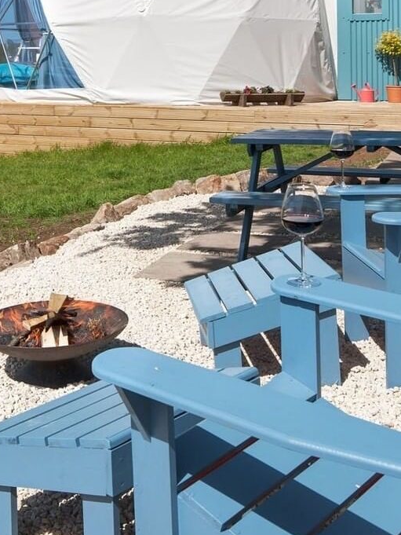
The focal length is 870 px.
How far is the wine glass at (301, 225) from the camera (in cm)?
293.4
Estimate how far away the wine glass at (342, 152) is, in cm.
502.3
